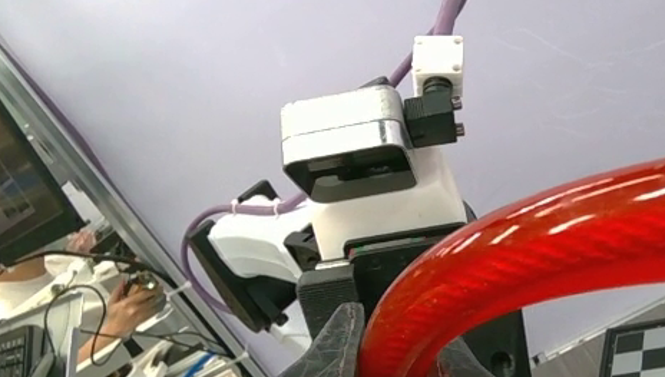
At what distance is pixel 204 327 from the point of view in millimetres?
885

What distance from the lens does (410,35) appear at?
2.514 ft

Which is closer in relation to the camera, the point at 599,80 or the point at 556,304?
the point at 599,80

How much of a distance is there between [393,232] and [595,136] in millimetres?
651

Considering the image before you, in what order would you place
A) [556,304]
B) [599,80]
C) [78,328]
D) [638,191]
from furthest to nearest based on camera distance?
[556,304], [599,80], [78,328], [638,191]

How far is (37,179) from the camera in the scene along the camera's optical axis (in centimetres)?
69.3

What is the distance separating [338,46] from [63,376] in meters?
0.488

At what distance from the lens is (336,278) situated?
220 millimetres

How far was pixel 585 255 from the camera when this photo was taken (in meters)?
0.062

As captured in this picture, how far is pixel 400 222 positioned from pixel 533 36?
604 millimetres

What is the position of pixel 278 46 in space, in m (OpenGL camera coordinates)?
(-0.061, 0.169, -0.779)

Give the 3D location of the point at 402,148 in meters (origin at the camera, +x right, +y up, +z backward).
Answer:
(0.023, 0.013, -0.203)

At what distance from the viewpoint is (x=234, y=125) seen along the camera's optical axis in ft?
2.664

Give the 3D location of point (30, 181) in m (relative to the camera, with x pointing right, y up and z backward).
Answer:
(-0.319, 0.005, -0.707)

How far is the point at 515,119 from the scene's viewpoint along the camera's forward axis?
791mm

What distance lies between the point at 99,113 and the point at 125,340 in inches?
12.04

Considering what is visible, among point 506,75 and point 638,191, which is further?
point 506,75

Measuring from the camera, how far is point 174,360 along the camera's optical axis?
141.9 centimetres

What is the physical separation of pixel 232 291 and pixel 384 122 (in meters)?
0.408

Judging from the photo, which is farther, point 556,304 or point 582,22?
point 556,304

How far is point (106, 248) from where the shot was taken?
85.6cm

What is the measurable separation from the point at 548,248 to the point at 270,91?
74.8cm

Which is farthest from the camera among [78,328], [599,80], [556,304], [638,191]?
[556,304]
